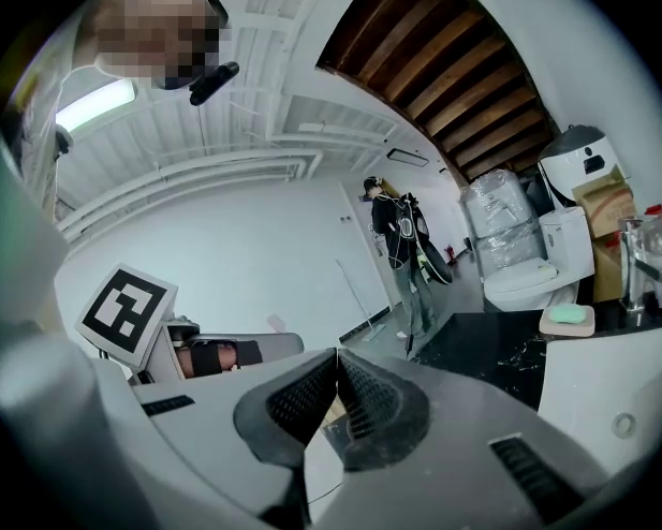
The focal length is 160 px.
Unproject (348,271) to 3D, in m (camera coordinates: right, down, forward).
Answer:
(0.236, 0.096, 2.215)

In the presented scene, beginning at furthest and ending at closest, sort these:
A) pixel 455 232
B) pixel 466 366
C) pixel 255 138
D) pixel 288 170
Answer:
1. pixel 455 232
2. pixel 288 170
3. pixel 255 138
4. pixel 466 366

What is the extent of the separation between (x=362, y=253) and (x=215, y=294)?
6.464ft

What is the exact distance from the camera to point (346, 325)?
2.05 metres

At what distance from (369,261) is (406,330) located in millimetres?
1143

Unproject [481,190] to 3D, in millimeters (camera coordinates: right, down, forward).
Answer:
(1172, -594, 927)

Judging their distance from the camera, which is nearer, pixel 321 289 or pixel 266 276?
pixel 266 276

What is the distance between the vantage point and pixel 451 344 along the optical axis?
0.33 meters

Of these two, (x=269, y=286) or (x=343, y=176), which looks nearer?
(x=269, y=286)

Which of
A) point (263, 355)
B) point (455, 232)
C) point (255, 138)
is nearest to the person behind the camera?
point (263, 355)

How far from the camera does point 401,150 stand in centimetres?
239.6

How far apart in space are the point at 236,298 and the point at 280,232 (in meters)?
0.94

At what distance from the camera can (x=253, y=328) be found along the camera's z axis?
162.5 centimetres

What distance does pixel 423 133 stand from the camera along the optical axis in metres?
1.35

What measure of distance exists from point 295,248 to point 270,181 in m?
1.02

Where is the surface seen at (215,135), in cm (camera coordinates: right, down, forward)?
(-130.1, -144.3, 131.7)

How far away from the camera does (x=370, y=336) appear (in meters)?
1.85

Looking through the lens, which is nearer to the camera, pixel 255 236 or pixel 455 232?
pixel 255 236

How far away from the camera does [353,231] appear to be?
94.76 inches

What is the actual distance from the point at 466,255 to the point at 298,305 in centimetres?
449.1

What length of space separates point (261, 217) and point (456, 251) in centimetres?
465.4

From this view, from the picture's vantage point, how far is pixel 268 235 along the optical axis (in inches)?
74.64

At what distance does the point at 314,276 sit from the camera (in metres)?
2.02
